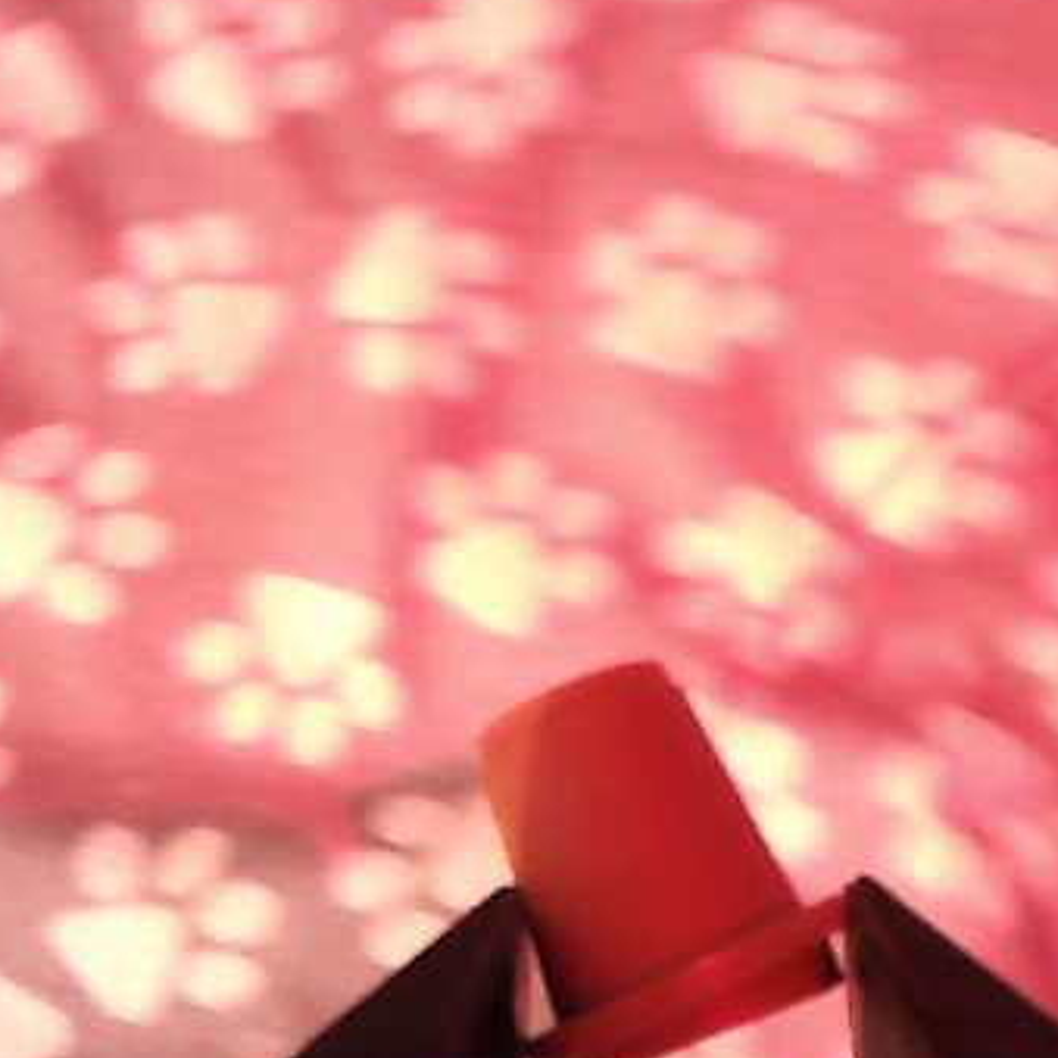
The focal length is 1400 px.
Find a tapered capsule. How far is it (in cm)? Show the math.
Location: (635, 856)
Edges: (573, 681), (709, 1036)
Size in the image = √((709 − 573)² + (1036 − 681)²) = 380 px
True size ≈ 3.3 cm
Distance = focal length × true size ÷ size in the image = 1400 × 3.3 ÷ 380 = 12.2 cm
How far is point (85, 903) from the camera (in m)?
0.221
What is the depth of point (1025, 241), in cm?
24.6
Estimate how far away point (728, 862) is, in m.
0.119
